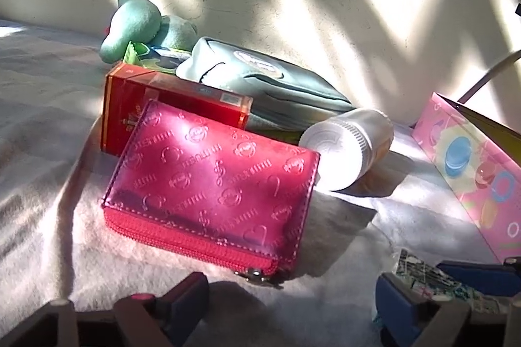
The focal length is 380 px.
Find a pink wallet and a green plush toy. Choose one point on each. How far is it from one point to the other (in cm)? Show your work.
Pink wallet: at (205, 189), depth ≈ 17.8 cm
Green plush toy: at (136, 19), depth ≈ 32.9 cm
Offset across the image ≈ 20.8 cm
Depth offset = 32.9 - 17.8 = 15.1 cm
Distance = √(offset across the image² + depth offset²) = √(20.8² + 15.1²) = 25.7 cm
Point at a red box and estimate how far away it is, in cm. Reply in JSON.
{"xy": [130, 85], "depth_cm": 19.3}
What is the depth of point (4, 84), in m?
0.24
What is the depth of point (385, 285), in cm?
13.2
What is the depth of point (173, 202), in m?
0.17
